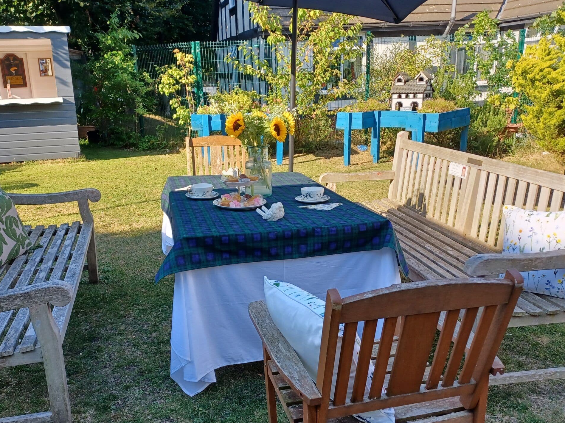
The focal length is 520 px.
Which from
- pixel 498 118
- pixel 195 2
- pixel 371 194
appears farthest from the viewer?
pixel 195 2

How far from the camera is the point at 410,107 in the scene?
8.78 metres

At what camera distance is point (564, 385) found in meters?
2.85

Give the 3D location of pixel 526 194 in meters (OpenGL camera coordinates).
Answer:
(1.45, 0.10, -3.17)

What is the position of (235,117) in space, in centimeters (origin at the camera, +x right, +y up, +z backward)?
(-28, 55, -303)

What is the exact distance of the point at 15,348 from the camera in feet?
6.91

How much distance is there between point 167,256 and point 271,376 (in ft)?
2.78

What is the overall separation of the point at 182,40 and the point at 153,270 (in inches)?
718

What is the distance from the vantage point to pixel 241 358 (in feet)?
9.12

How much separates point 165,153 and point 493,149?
630cm

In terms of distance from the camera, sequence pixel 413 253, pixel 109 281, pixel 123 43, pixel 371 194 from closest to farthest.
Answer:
1. pixel 413 253
2. pixel 109 281
3. pixel 371 194
4. pixel 123 43

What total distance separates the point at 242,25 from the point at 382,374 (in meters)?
15.2

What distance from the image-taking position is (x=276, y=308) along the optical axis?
2.01 meters

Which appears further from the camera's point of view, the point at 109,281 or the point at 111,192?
the point at 111,192

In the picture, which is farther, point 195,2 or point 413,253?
point 195,2

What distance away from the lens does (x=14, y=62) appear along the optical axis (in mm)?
10283

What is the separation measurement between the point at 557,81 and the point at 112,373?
26.2 ft

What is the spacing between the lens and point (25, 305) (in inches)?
81.0

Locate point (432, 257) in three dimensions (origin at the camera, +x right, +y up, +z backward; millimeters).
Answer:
(898, -281, -3165)

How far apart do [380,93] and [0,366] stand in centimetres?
1008

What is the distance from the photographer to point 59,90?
9.60m

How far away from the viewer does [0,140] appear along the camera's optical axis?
9.38 m
